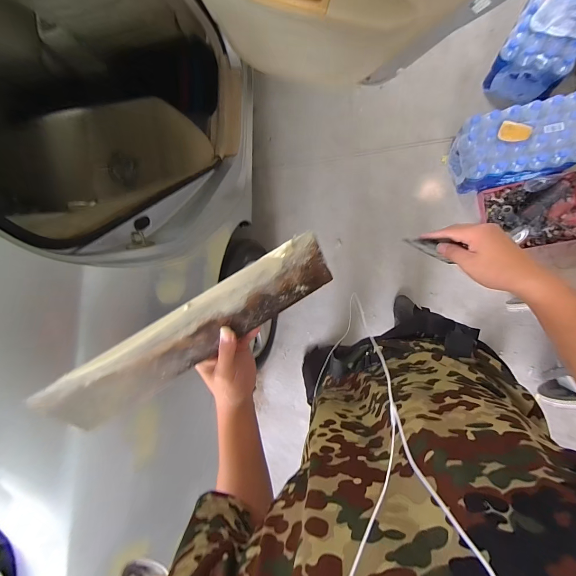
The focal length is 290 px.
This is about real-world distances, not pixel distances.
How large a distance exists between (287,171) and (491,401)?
1370mm

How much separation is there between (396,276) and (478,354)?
2.843 ft

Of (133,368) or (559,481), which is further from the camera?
(133,368)

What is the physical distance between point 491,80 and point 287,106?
0.854m

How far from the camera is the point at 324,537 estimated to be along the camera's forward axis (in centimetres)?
21.6

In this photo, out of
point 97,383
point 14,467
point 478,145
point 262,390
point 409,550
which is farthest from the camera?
point 262,390

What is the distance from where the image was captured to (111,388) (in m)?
0.349

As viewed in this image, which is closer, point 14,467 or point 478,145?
point 14,467

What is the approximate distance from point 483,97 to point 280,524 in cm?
159.3

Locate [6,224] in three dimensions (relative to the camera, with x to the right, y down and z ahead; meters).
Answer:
(-0.475, -0.107, 0.493)

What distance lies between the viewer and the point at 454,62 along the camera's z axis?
3.913 feet

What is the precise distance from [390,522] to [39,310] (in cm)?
92.9

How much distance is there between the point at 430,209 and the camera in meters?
1.293

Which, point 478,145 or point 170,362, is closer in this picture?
point 170,362

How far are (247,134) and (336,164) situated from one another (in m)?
0.440

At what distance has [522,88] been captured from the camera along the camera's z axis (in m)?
1.097

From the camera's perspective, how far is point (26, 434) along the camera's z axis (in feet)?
1.645

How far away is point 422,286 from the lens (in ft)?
4.243

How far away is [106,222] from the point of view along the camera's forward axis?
2.219 ft

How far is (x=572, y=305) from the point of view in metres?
0.327

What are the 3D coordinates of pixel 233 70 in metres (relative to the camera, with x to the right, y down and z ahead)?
(-0.215, -0.859, 1.154)

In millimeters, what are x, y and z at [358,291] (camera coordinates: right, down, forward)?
(337, 15, 1387)

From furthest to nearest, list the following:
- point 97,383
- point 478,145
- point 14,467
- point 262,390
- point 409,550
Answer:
point 262,390, point 478,145, point 14,467, point 97,383, point 409,550
